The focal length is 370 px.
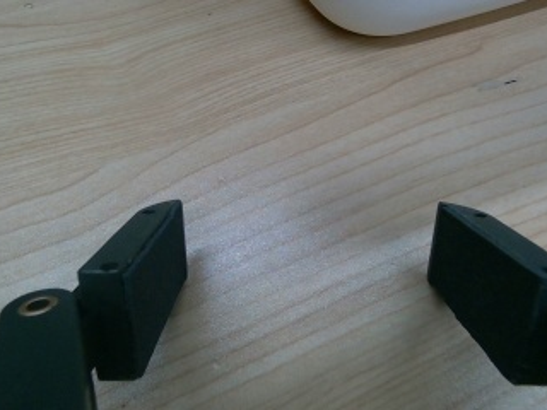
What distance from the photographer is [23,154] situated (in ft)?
0.414

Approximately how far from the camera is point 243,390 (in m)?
0.092

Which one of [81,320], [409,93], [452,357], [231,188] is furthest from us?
[409,93]

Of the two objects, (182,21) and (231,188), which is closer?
(231,188)

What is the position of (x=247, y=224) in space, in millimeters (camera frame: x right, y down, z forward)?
(-8, 6, 114)

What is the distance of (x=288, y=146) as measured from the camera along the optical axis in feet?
0.422

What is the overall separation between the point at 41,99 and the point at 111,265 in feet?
0.347

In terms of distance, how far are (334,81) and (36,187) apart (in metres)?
0.112

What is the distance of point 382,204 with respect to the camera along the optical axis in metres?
0.118

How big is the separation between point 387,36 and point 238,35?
63 millimetres

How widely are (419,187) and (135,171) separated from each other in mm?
93

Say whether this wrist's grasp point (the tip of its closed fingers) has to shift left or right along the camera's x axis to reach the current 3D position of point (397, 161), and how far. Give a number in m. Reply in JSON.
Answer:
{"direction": "right", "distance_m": 0.033}

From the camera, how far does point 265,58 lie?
0.490ft

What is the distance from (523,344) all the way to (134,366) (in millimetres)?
68

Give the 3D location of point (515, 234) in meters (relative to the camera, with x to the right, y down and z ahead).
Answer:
(0.047, 0.006, 0.072)

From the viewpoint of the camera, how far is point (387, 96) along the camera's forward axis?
0.460 ft

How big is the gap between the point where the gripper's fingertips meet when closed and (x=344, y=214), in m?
0.014

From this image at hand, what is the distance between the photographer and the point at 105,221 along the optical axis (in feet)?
0.375

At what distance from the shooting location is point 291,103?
0.138 meters

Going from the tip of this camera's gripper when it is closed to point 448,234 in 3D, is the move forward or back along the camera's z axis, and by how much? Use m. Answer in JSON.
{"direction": "back", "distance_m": 0.031}

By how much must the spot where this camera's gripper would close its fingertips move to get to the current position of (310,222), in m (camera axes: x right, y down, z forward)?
(0.002, -0.002, 0.001)

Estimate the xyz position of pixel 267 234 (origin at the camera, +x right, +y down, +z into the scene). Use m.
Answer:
(-0.002, 0.009, 0.113)

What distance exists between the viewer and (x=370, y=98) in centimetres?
13.9

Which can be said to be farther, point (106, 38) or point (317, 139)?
point (106, 38)

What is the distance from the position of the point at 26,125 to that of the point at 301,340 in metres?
0.121

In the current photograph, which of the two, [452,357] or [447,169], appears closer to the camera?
[452,357]

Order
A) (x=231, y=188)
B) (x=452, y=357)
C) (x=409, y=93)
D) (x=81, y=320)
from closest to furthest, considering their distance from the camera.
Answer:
(x=81, y=320) → (x=452, y=357) → (x=231, y=188) → (x=409, y=93)
